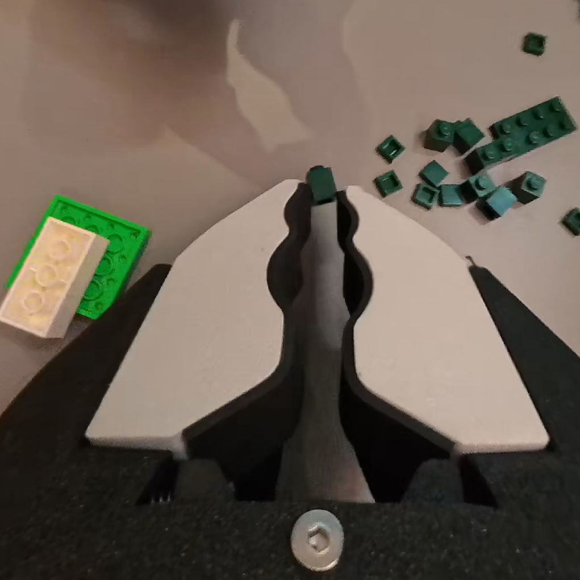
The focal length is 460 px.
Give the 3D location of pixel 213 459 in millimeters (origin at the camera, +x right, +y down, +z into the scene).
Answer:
(-10, 23, 71)

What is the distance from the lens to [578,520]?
57mm

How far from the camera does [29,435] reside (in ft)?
0.23

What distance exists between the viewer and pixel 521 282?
0.16 m

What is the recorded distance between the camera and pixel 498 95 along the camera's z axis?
0.17 meters

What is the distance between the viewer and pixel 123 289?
154 mm

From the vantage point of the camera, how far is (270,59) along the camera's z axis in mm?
166

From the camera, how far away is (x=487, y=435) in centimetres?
6.6

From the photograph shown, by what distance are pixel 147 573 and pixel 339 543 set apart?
2.0 centimetres

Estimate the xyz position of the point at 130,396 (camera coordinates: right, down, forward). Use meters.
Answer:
(-0.023, 0.015, 0.073)

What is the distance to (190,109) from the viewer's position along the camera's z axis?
16.3 cm

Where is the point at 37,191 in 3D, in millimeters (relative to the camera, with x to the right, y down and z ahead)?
(-85, -35, 159)

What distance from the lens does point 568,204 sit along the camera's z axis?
16.7 cm
